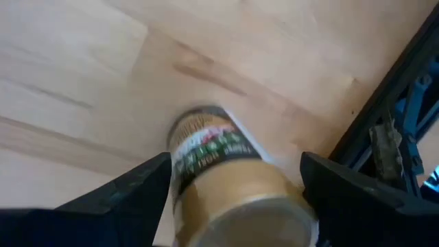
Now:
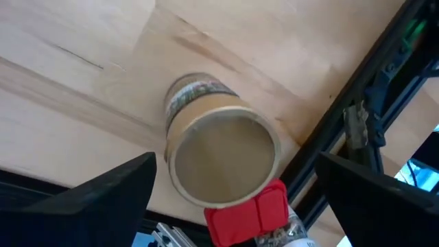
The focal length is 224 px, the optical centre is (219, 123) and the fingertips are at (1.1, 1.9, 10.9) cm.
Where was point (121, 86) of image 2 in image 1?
[114, 124]
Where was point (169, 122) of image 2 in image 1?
[177, 191]
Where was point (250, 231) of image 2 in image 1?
out of view
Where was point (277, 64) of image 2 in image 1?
[293, 84]
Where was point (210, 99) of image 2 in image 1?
[225, 178]
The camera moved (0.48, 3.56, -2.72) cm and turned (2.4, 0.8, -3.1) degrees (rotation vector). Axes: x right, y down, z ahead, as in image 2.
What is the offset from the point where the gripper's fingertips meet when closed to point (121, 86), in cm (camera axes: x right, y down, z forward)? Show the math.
Same point in image 1: (114, 124)
Lens distortion: small
Corrected for the turn = (114, 124) rotated by (-2.4, -0.8, 3.1) degrees = (110, 128)
Parallax in y = 128 - 86 = 42 px
Pixels from centre = 128 - 123 = 5 px
Depth = (focal length * move down - pixels from centre * move ahead) / parallax = (224 * 3.56 - 5 * (-2.72)) / 42 = (797.44 - (-13.6)) / 42 = 811.04 / 42 = 19.3 cm
Right of the camera = (x - centre x) * depth / focal length = (121 - 219) * 19.3 / 224 = -8.4 cm
Down from the camera = (y - centre y) * depth / focal length = (86 - 123) * 19.3 / 224 = -3.2 cm
Offset = (right, down, depth) - fingertips = (-8.4, -3.2, 19.3) - (1.1, 1.9, 10.9) = (-9.5, -5.1, 8.4) cm
Between the fingers? no
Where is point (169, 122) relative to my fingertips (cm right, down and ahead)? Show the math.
Same point in image 1: (177, 191)
Lens distortion: small
Corrected for the turn = (177, 191) rotated by (-2.4, -0.8, 3.1) degrees = (169, 199)
Parallax in y = 199 - 122 = 77 px
Pixels from centre = 199 - 123 = 76 px
Depth = (focal length * move down - pixels from centre * move ahead) / parallax = (224 * 3.56 - 76 * (-2.72)) / 77 = (797.44 - (-206.72)) / 77 = 1004.16 / 77 = 13.0 cm
Right of the camera = (x - centre x) * depth / focal length = (169 - 219) * 13.0 / 224 = -2.9 cm
Down from the camera = (y - centre y) * depth / focal length = (122 - 123) * 13.0 / 224 = -0.1 cm
Offset = (right, down, depth) - fingertips = (-2.9, -0.1, 13.0) - (1.1, 1.9, 10.9) = (-4.0, -2.0, 2.1) cm
Between the fingers? no
